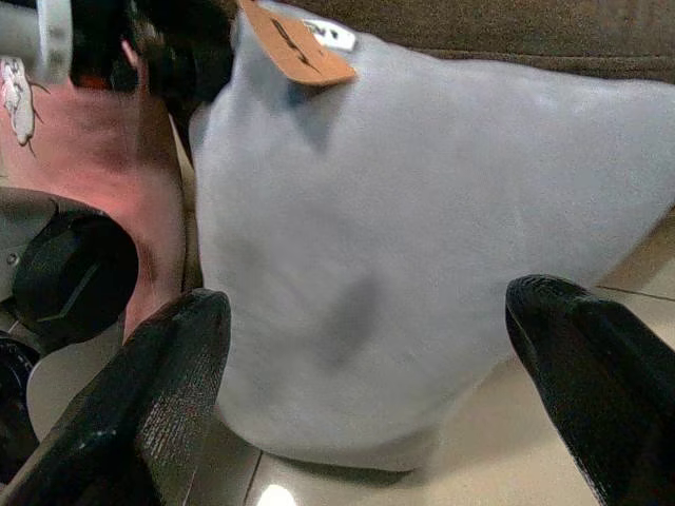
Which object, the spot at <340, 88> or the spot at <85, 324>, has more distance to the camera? spot at <85, 324>
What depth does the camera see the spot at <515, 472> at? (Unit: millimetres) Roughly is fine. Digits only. 459
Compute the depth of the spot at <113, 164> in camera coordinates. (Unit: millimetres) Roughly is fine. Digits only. 393
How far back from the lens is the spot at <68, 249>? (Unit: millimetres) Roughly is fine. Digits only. 283
